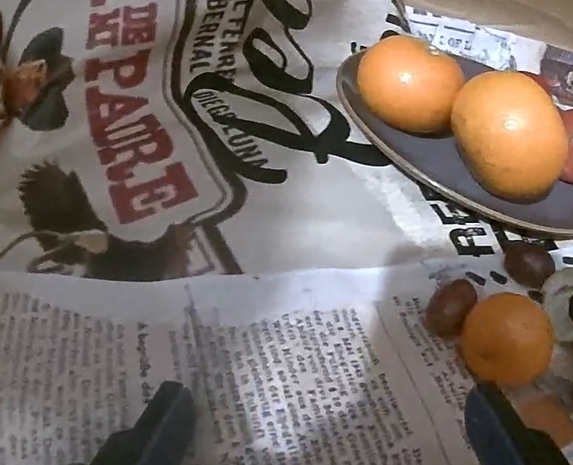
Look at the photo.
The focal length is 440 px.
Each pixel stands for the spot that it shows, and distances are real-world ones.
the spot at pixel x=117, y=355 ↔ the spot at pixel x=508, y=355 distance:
5.1 inches
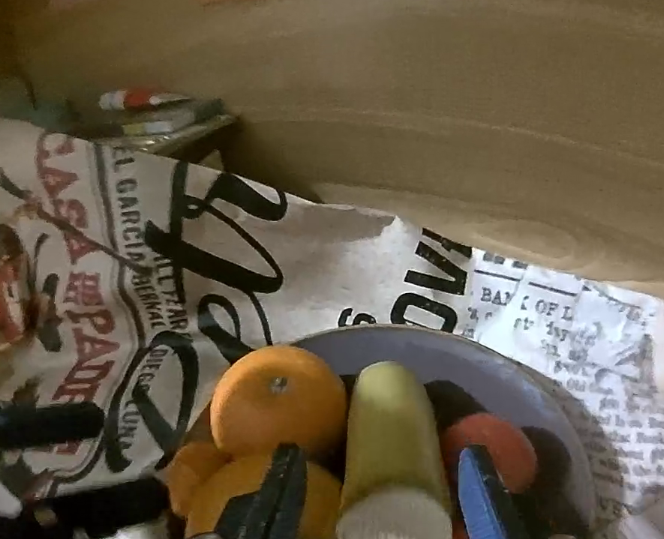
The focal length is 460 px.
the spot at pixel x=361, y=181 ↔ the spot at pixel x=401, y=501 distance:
8.8 inches
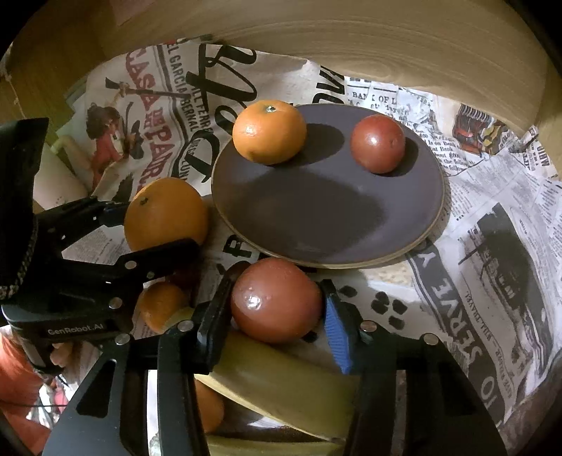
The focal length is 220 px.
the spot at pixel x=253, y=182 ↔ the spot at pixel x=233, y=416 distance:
6.8 inches
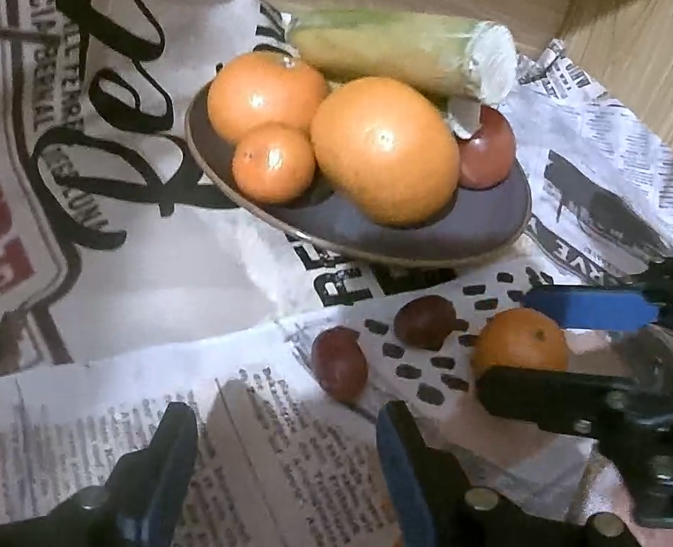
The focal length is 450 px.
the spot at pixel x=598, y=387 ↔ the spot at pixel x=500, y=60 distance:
5.0 inches
